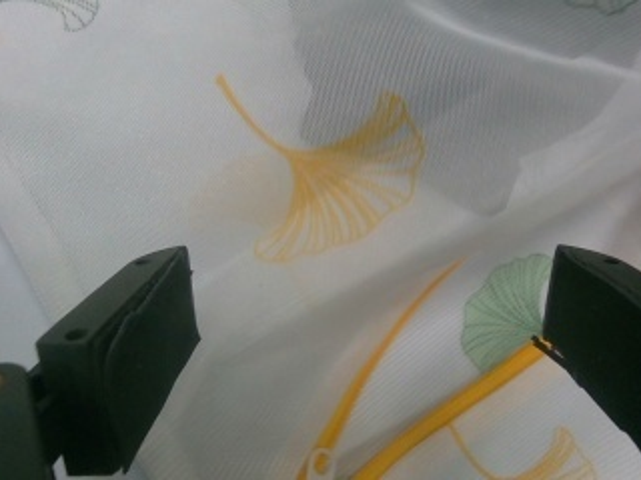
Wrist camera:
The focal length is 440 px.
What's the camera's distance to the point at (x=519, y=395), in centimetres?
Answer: About 14.9 cm.
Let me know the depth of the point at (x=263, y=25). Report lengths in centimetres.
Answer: About 17.0 cm.
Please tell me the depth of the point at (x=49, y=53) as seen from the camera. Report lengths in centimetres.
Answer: About 14.6 cm.
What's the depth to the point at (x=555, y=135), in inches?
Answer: About 7.3 in.
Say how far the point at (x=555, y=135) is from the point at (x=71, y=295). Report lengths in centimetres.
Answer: About 19.4 cm.
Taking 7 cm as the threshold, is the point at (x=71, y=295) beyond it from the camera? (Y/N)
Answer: Y.
